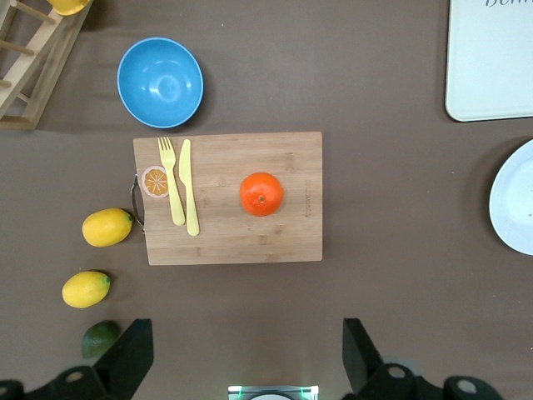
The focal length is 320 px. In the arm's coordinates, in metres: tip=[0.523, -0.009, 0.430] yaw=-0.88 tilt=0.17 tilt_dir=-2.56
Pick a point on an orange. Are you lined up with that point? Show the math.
Orange: pixel (261, 191)
Going straight down, the gripper lands at: (267, 183)
Gap right in the image ≈ -0.009 m
Gap up in the image ≈ -0.012 m
Image right, in the arm's axes = (cos(yaw), sin(yaw)) = (cos(-0.88), sin(-0.88)) = (0.637, -0.771)
Image up, in the arm's axes = (-sin(yaw), cos(yaw)) = (0.771, 0.637)
Move = gap right · image right + gap up · image up = -0.009 · (0.637, -0.771) + (-0.012) · (0.771, 0.637) = (-0.015, -0.001) m
Target = tip + move = (0.523, -0.009) + (-0.015, -0.001) = (0.508, -0.010) m
Length of the move = √((-0.015)² + (-0.001)²) = 0.015 m
Lined up (within 0.02 m)? 0.015 < 0.02, so yes
